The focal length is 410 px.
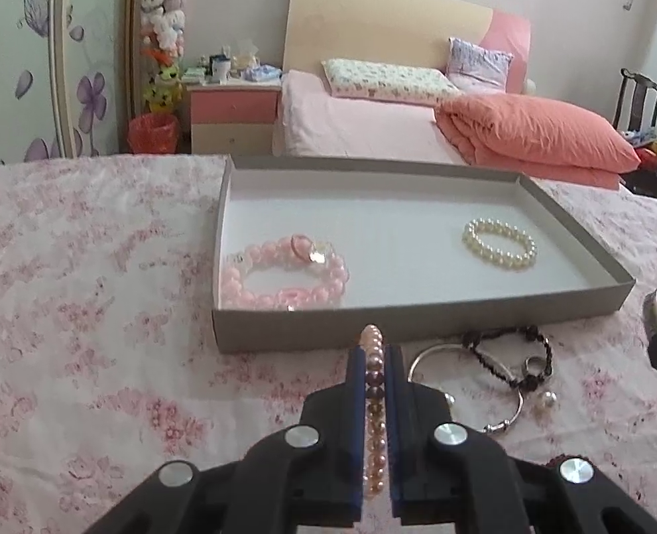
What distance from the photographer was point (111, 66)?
5.425 feet

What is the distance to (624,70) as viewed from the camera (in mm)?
1844

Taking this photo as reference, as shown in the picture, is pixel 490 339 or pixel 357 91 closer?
pixel 490 339

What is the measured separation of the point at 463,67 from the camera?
2005 mm

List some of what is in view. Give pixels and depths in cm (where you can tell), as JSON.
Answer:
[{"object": "grey tray", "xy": [416, 319], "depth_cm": 23.6}, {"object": "orange quilt", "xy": [536, 136], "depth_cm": 115.9}, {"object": "black bead bracelet", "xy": [509, 352]}, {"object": "pink pearl bracelet", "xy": [374, 408]}, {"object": "pale pink bead bracelet", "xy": [284, 272]}, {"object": "white pearl bracelet", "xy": [499, 243]}]

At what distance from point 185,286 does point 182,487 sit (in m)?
0.23

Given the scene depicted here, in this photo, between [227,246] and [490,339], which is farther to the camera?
[227,246]

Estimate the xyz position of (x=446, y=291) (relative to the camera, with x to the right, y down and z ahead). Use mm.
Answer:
(87, 18, 293)

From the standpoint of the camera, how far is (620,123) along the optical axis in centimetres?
209.6

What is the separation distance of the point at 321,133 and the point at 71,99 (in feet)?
3.40

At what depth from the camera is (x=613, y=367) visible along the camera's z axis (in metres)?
0.24

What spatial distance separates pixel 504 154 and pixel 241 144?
1.30 meters

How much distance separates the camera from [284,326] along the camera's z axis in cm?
22.3

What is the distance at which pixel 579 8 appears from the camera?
1.95 m

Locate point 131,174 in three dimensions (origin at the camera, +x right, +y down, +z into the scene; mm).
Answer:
(-216, -97, 398)

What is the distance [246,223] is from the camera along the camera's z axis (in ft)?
1.11

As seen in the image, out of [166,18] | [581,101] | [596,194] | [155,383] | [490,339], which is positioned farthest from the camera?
[581,101]

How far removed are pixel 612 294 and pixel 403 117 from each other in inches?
60.17
